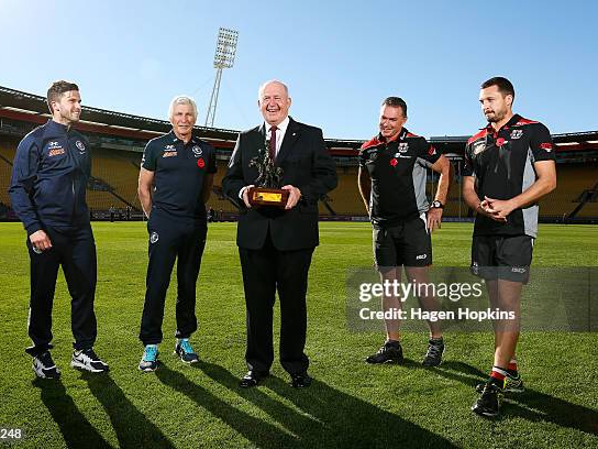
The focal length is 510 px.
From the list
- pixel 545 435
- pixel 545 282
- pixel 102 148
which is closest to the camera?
pixel 545 435

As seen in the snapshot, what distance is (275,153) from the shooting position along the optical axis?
140 inches

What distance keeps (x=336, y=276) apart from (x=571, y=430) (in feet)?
19.8

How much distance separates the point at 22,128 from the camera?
4258 centimetres

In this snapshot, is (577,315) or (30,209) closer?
(30,209)

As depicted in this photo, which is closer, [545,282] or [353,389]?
[353,389]

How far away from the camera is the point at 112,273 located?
8.88 m

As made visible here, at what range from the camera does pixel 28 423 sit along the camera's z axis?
9.09 feet

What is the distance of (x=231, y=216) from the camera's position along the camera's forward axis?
46.7 metres

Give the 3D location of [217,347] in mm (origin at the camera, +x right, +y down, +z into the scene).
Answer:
(-718, 1074, 4408)

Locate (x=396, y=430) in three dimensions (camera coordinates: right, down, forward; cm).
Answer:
(52, 111, 274)

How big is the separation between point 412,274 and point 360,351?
0.80 m

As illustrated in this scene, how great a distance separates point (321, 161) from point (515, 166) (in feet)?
4.12

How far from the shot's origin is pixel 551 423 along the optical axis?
2.89 meters

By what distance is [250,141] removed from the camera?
11.9 ft

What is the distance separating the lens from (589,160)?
5293 centimetres

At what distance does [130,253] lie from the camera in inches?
485

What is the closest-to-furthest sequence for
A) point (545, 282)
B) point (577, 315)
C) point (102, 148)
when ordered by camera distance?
point (577, 315), point (545, 282), point (102, 148)

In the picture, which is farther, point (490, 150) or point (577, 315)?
point (577, 315)

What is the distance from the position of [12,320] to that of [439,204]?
4.39m

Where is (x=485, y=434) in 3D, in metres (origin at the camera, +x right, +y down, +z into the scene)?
(1.00, 1.12, 2.74)

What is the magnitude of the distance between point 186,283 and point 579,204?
5501cm

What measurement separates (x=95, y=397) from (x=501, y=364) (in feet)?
8.52
